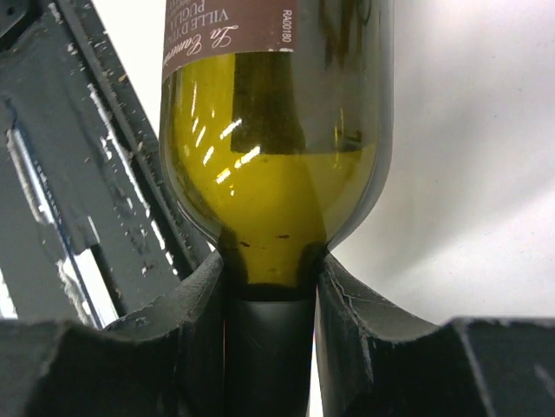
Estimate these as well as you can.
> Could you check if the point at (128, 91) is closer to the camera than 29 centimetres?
Yep
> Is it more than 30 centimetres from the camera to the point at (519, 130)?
Nope
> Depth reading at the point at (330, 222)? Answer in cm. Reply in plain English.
Along the camera's viewing axis, the point at (330, 222) is 10.4 centimetres out.
